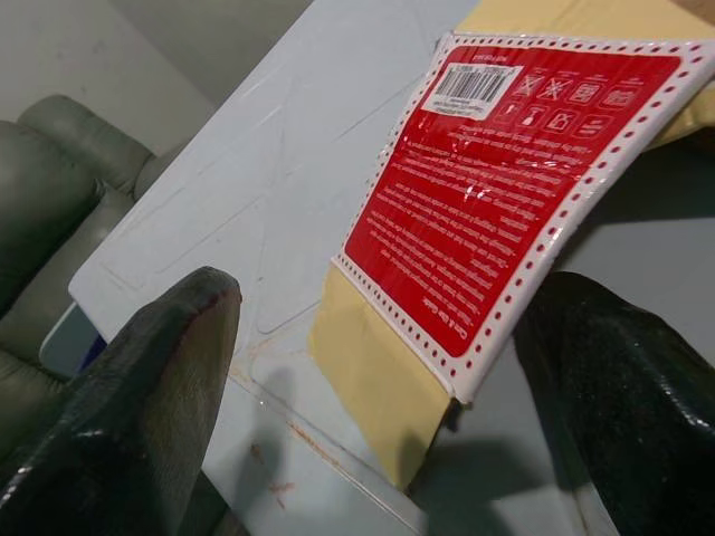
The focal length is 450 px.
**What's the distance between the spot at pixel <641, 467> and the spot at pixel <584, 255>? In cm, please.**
~6.3 centimeters.

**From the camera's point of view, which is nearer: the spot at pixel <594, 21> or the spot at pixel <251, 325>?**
The spot at pixel <594, 21>.

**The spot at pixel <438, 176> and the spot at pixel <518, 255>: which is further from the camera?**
The spot at pixel <438, 176>.

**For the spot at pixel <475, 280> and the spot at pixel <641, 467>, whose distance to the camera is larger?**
The spot at pixel <475, 280>.

